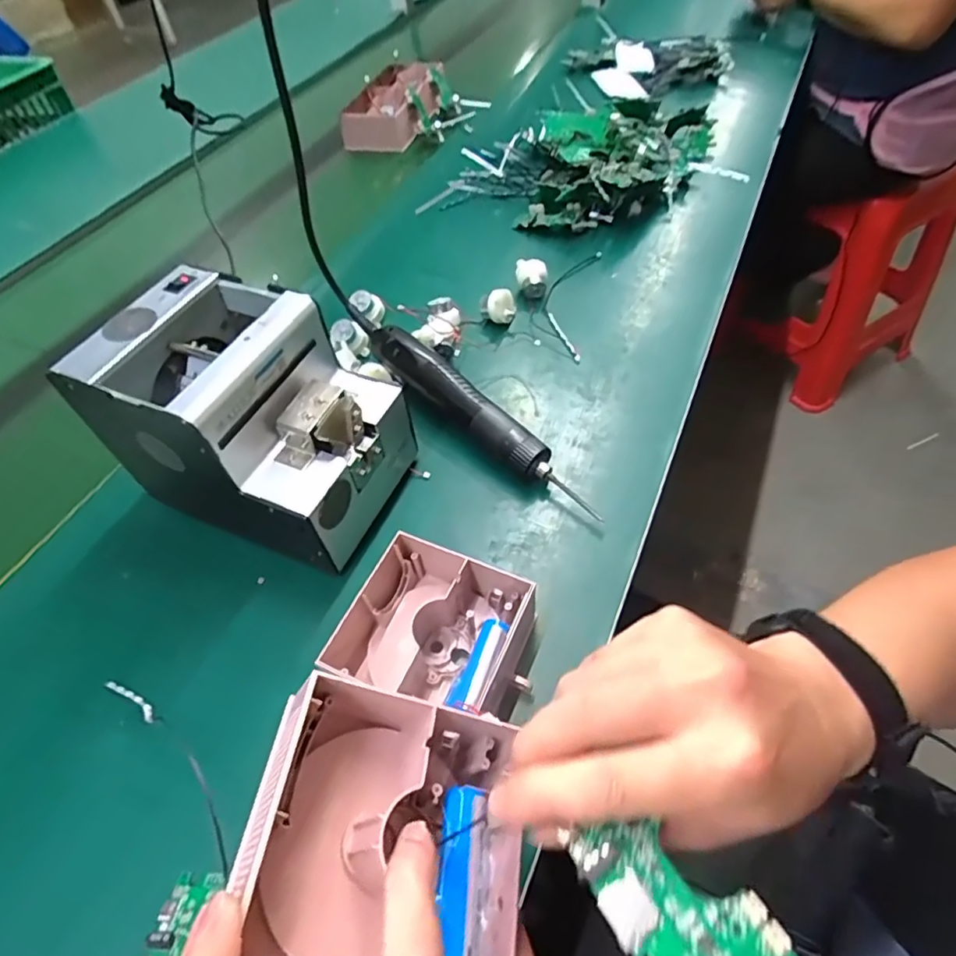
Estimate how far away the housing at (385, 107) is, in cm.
88.6
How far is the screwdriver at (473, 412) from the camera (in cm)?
48.1
